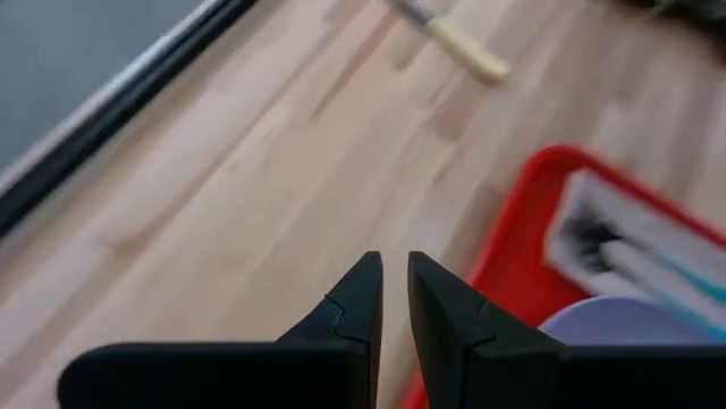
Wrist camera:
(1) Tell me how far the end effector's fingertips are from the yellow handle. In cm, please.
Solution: 39.0 centimetres.
